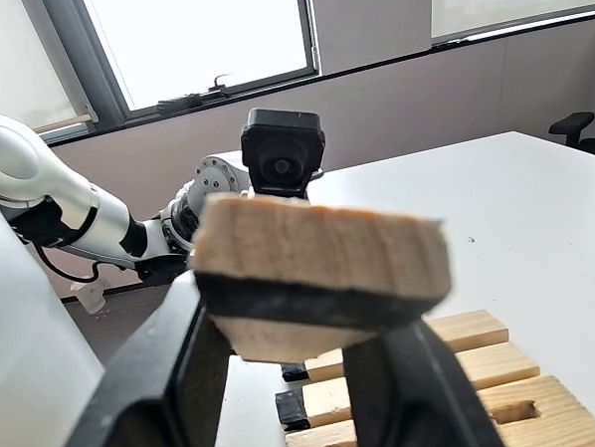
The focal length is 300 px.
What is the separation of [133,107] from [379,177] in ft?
3.733

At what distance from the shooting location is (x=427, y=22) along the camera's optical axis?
3.987ft

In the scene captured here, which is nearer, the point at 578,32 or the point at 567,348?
the point at 567,348

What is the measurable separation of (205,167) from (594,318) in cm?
44.7

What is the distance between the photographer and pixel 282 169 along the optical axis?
212 millimetres

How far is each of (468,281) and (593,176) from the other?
374 millimetres

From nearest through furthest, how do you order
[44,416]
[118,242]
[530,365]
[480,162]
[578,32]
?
1. [44,416]
2. [530,365]
3. [118,242]
4. [480,162]
5. [578,32]

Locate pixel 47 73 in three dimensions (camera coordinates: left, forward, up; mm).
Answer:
(986, 1223, 591)

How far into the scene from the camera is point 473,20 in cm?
129.9

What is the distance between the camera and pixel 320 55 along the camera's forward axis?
1.247 m

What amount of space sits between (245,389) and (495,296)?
31.1 cm

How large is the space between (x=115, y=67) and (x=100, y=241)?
1.261 metres

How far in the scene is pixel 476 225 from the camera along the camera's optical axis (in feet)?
1.613

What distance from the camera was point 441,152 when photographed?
80.5 cm

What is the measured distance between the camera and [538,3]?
1.277 m

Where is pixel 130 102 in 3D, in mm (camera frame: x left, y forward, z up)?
(703, 1320, 509)

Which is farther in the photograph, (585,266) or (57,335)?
(585,266)

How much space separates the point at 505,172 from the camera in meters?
0.625

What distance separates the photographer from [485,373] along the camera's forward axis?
25.6 cm

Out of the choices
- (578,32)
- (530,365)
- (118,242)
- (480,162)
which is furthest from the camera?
(578,32)

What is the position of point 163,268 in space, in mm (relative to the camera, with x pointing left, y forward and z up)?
(177, 395, -59)

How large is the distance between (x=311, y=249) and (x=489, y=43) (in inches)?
60.53
